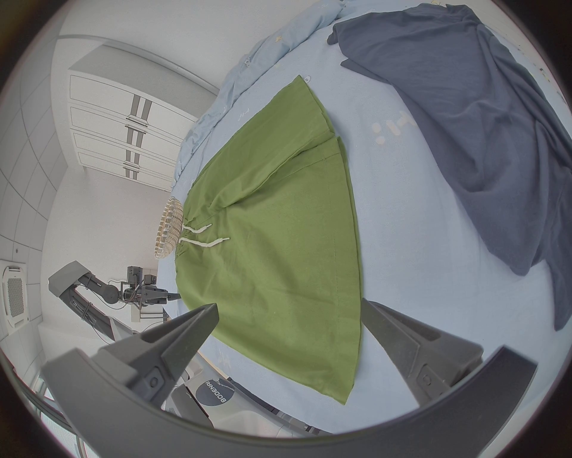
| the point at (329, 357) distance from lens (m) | 0.117 |
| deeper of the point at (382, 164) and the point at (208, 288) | point at (208, 288) |
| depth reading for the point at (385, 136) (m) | 0.128 |
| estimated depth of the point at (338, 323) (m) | 0.123 |
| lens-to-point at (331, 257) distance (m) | 0.143 |
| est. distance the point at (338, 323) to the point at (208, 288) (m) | 0.233 |
